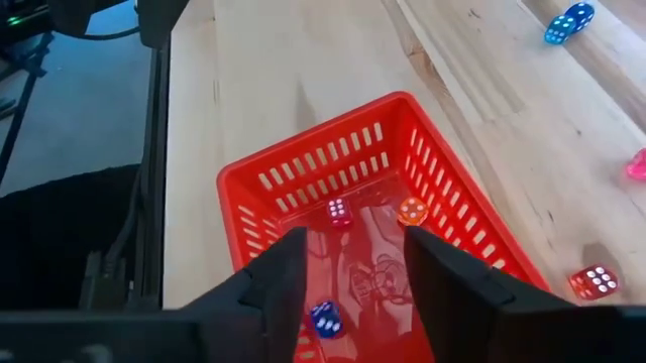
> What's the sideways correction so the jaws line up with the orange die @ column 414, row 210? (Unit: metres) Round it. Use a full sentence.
The arm's lateral step to align the jaws with the orange die @ column 414, row 210 is 0.04m to the right.
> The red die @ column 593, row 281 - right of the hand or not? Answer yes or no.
Yes.
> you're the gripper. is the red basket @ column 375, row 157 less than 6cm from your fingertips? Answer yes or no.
No.
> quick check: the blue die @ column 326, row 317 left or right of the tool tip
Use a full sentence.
The side of the gripper that the blue die @ column 326, row 317 is on is the left.
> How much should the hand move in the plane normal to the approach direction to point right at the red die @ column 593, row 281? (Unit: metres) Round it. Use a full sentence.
In the gripper frame, pointing the fingers straight at the red die @ column 593, row 281 calls for a shift of 0.12m to the right and 0.04m down.
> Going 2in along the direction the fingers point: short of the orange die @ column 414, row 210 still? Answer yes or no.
Yes.
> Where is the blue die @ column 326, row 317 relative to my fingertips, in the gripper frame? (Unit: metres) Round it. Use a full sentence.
The fingertips will meet the blue die @ column 326, row 317 after a gripper-frame move of 0.01m to the left, 0.08m down and 0.04m forward.
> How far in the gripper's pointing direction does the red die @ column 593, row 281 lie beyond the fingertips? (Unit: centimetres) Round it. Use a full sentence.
Counting only the direction the gripper points, the red die @ column 593, row 281 is ahead of the jaw tips by 3cm.
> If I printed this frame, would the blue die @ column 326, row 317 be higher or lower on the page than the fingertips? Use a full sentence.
In the frame, the blue die @ column 326, row 317 appears lower than the fingertips.
